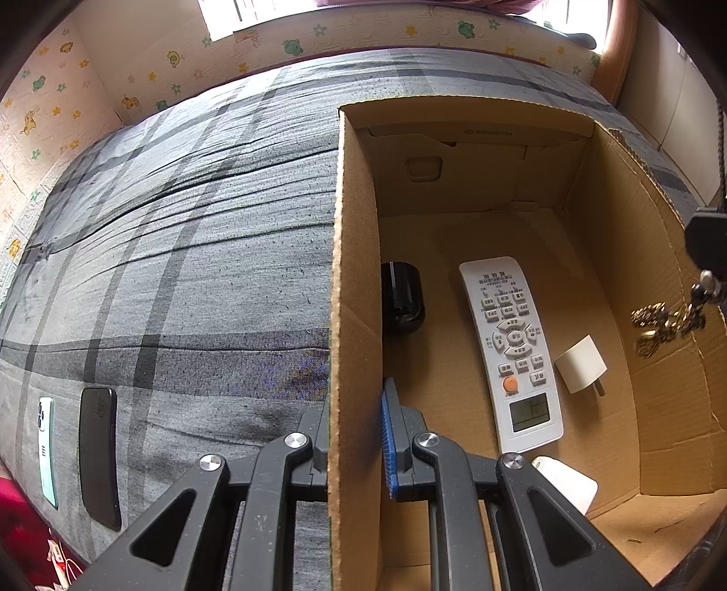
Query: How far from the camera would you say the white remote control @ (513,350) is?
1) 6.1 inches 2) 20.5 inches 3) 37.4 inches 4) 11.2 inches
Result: 1)
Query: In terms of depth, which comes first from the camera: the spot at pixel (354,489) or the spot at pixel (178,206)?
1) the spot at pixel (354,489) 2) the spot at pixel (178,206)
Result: 1)
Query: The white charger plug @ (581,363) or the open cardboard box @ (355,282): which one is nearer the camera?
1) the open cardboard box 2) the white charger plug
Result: 1)
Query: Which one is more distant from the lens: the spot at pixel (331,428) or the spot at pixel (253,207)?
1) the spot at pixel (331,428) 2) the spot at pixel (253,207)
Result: 2)
